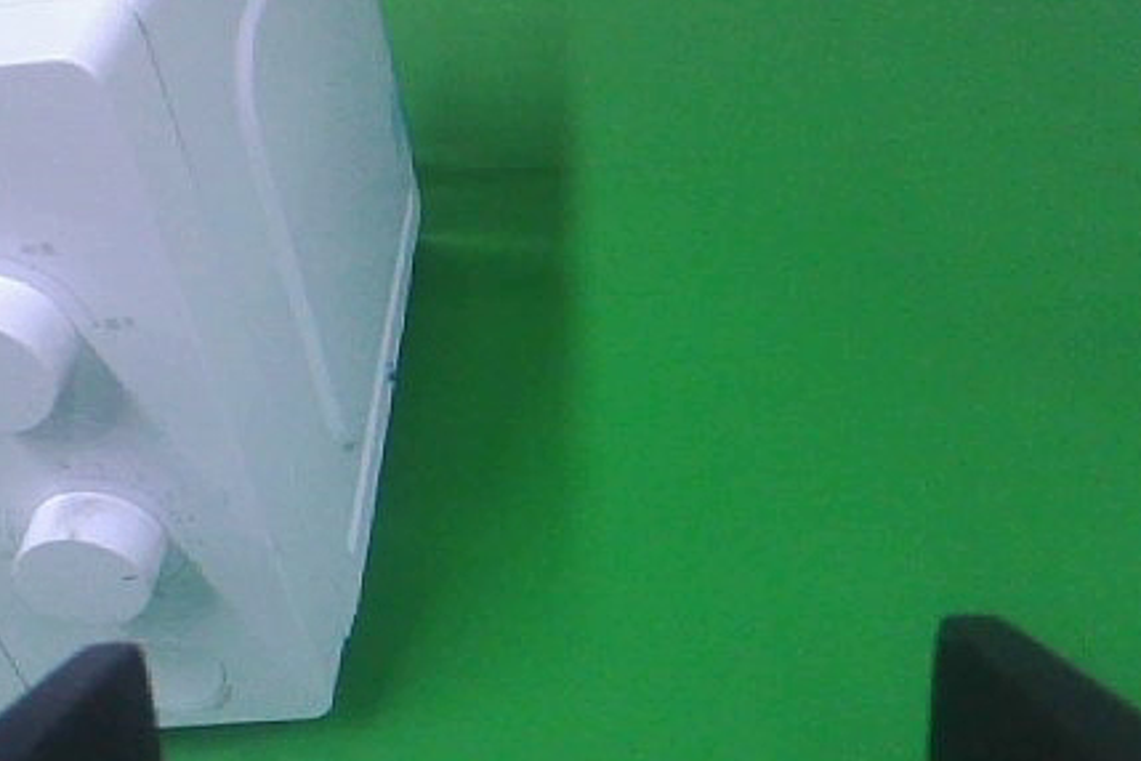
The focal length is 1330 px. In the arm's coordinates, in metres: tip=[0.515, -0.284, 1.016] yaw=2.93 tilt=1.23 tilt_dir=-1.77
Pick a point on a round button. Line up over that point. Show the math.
Round button: pixel (91, 549)
Where the gripper would land: below the image
Offset right in the image ≈ -0.110 m
Offset up in the image ≈ 0.160 m
Image right, in the arm's axes = (cos(yaw), sin(yaw)) = (cos(2.93), sin(2.93)) = (-0.978, 0.210)
Image up, in the arm's axes = (-sin(yaw), cos(yaw)) = (-0.210, -0.978)
Move = offset right · image right + offset up · image up = -0.110 · (-0.978, 0.210) + 0.160 · (-0.210, -0.978) = (0.074, -0.180) m
Goal = tip + move = (0.515, -0.284) + (0.074, -0.180) = (0.589, -0.464) m
Distance to move = √(0.074² + (-0.180)²) = 0.195 m
Lined up before the move (within 0.02 m)? 0.195 ≥ 0.02, so no
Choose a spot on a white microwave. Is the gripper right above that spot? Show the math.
White microwave: pixel (46, 182)
Where the gripper would land: below the image
Offset right in the image ≈ -0.101 m
Offset up in the image ≈ 0.178 m
Image right, in the arm's axes = (cos(yaw), sin(yaw)) = (cos(2.93), sin(2.93)) = (-0.978, 0.210)
Image up, in the arm's axes = (-sin(yaw), cos(yaw)) = (-0.210, -0.978)
Move = offset right · image right + offset up · image up = -0.101 · (-0.978, 0.210) + 0.178 · (-0.210, -0.978) = (0.061, -0.195) m
Goal = tip + move = (0.515, -0.284) + (0.061, -0.195) = (0.576, -0.479) m
Distance to move = √(0.061² + (-0.195)²) = 0.204 m
Lined up (within 0.02 m)? 0.204 ≥ 0.02, so no
